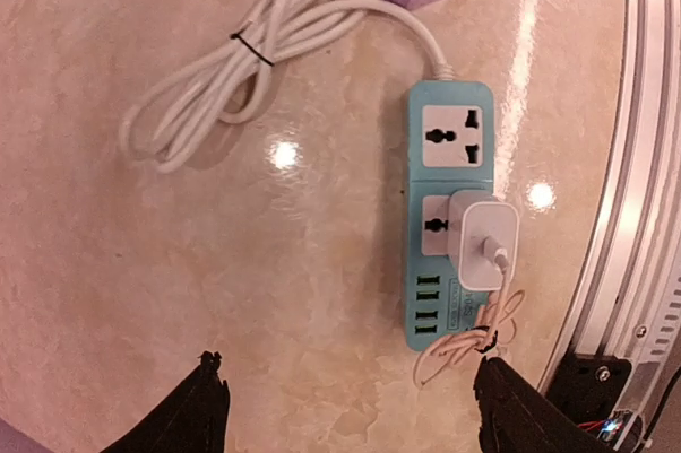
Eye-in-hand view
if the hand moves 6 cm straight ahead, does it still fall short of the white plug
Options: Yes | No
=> Yes
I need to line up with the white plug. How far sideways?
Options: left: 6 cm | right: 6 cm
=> right: 6 cm
